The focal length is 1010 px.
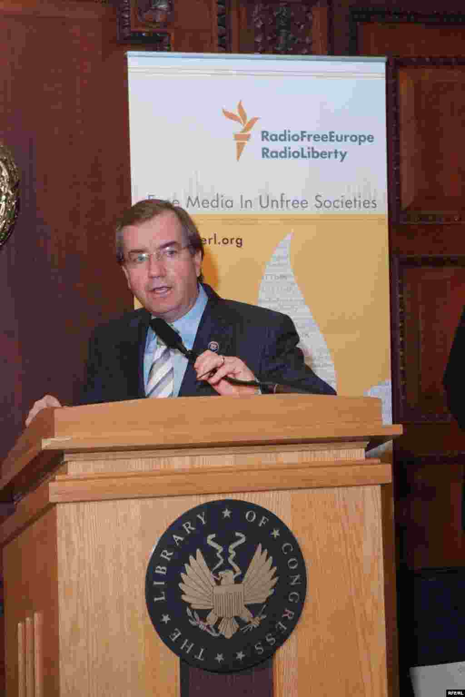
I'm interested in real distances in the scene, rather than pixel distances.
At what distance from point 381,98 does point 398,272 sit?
1.01 meters

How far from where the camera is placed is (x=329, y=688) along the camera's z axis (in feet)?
5.98

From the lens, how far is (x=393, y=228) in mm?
5289

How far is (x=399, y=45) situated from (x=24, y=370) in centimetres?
259

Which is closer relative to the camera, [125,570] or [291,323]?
[125,570]

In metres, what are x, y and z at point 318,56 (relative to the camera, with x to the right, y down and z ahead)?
(0.39, -1.32, 4.58)

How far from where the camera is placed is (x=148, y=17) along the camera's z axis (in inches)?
199

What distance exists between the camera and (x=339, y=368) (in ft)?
14.9

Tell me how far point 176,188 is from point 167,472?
2822 mm

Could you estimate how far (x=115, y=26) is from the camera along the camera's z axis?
505cm

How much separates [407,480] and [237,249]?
1.63 m

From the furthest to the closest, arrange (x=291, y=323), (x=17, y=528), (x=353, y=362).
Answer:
(x=353, y=362), (x=291, y=323), (x=17, y=528)

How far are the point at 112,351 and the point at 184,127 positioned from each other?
151cm

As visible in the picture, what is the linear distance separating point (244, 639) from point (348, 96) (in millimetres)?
3325

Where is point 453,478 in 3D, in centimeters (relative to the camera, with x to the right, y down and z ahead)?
(117, 69, 535)

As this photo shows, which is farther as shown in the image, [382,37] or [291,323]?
[382,37]

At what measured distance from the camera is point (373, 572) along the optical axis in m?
1.88

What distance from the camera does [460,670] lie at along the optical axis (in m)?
3.98

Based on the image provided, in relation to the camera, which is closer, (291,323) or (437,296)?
(291,323)

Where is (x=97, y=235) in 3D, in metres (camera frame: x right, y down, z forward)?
(-0.67, -0.56, 5.01)

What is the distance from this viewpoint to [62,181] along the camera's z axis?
4.98 m

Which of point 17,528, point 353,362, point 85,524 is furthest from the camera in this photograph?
point 353,362

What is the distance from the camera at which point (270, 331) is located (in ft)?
10.7
